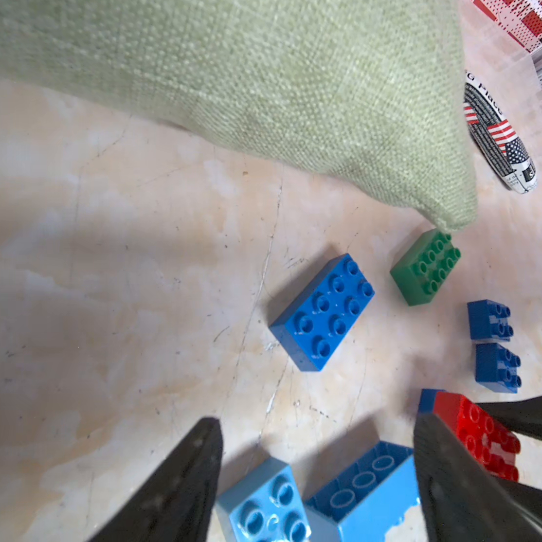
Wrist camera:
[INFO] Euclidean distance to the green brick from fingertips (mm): 177
